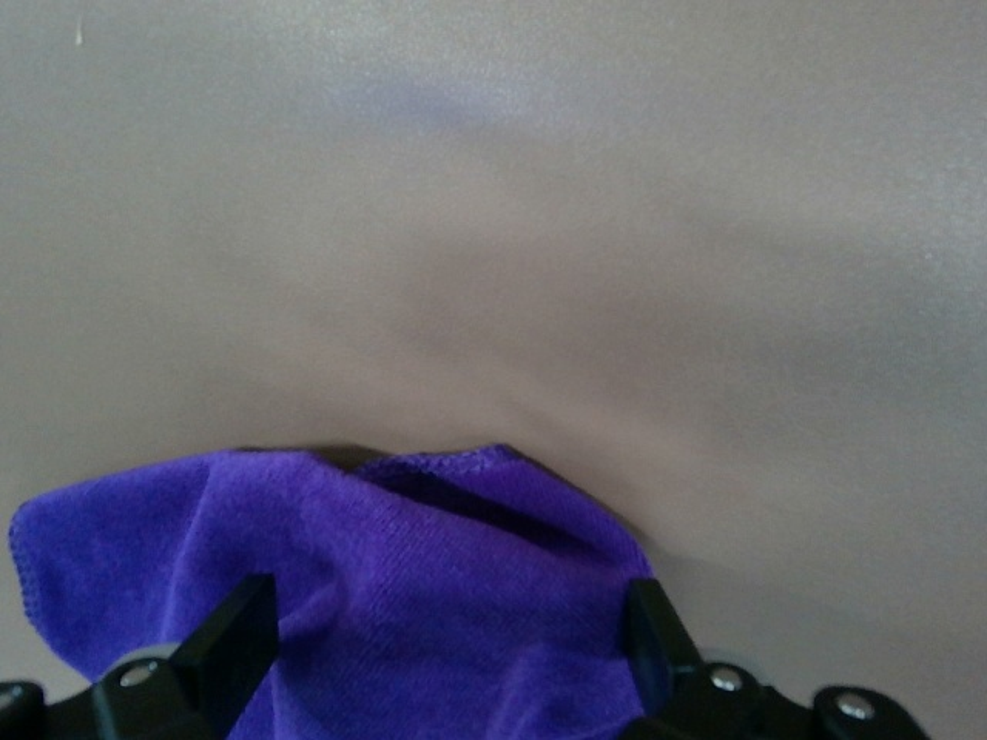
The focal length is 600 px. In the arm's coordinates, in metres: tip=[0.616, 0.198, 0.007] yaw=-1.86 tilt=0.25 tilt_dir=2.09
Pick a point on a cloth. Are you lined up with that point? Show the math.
Cloth: at (387, 541)
Where the gripper would land: (458, 589)
Offset right in the picture ≈ -0.011 m
Offset up in the picture ≈ 0.027 m
Picture right, in the arm's axes = (cos(yaw), sin(yaw)) = (cos(-1.86), sin(-1.86)) = (-0.285, -0.958)
Picture up, in the arm's axes = (-sin(yaw), cos(yaw)) = (0.958, -0.285)
Move = offset right × picture right + offset up × picture up = -0.011 × (-0.285, -0.958) + 0.027 × (0.958, -0.285) = (0.029, 0.003) m
Goal = tip + move = (0.616, 0.198) + (0.029, 0.003) = (0.645, 0.201) m
Length of the move = √(0.029² + 0.003²) = 0.029 m
Lined up (within 0.02 m)? 0.029 ≥ 0.02, so no
